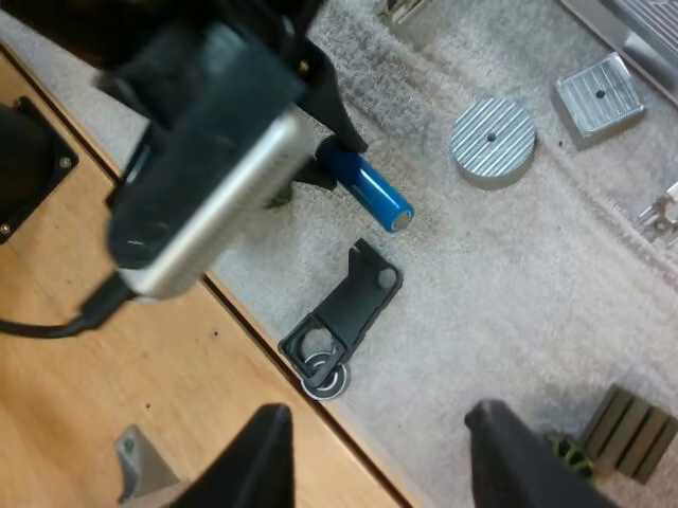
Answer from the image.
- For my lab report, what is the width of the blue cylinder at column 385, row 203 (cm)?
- The breadth of the blue cylinder at column 385, row 203 is about 1.6 cm.
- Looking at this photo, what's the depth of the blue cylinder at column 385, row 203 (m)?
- The blue cylinder at column 385, row 203 appears at a camera distance of 0.312 m.
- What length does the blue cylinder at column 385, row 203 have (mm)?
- Tip to tip, the blue cylinder at column 385, row 203 measures about 62 mm.
